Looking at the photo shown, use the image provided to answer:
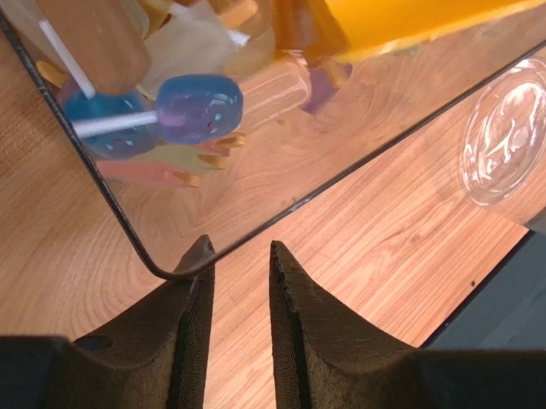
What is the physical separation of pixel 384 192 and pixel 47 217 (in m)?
0.144

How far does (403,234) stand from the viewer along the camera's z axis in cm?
24.2

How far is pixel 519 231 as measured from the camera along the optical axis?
30.1 cm

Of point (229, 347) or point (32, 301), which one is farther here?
point (229, 347)

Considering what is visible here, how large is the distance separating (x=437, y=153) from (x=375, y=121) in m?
0.047

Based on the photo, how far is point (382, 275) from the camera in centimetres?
24.6

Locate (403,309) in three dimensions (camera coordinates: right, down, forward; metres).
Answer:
(0.069, 0.056, 0.266)

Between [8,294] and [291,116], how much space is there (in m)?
0.114

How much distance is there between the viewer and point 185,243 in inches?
6.93

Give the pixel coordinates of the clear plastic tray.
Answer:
[105,185]

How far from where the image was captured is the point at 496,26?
223mm

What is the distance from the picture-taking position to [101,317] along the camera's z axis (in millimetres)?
169

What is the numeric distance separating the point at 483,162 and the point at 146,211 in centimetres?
17.9

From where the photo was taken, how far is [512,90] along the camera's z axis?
0.245m

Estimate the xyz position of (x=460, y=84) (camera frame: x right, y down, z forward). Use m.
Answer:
(0.085, -0.055, 0.224)

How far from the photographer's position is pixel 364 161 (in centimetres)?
21.0

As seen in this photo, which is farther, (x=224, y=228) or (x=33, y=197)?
(x=224, y=228)

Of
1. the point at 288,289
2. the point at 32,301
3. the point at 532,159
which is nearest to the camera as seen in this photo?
the point at 288,289
